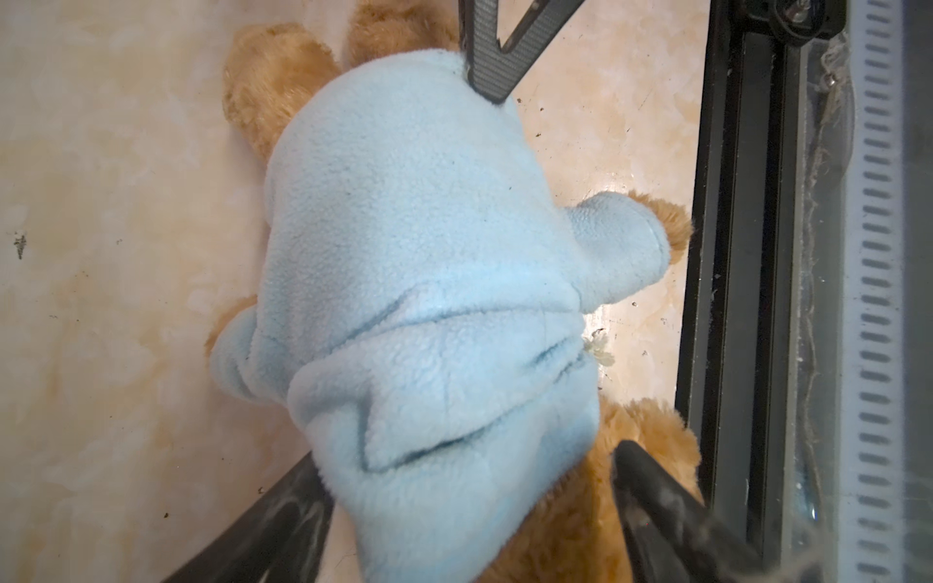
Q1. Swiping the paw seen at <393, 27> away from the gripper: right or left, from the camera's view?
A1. left

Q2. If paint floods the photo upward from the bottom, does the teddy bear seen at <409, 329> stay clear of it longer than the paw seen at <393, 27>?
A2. no

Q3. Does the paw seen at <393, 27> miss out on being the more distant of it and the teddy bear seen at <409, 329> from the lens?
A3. no

